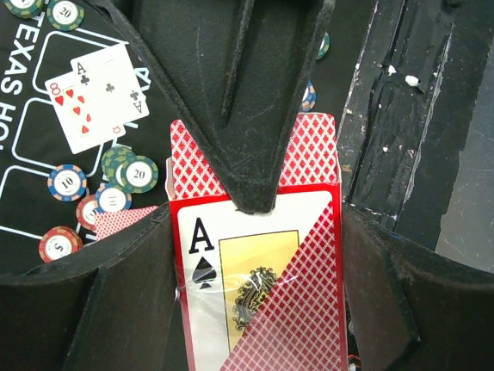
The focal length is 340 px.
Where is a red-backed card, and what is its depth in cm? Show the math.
Position in the image: (261, 275)
Edge pixels: (175, 248), (340, 241)
Span in the image = sqrt((340 - 175)^2 + (248 - 241)^2) = 165 px
True span: about 6.4 cm
Depth = focal length * true span / span in the image = 340 * 6.4 / 165 = 13.2 cm
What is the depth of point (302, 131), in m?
0.131
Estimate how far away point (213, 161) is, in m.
0.115
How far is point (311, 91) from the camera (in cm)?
38.8
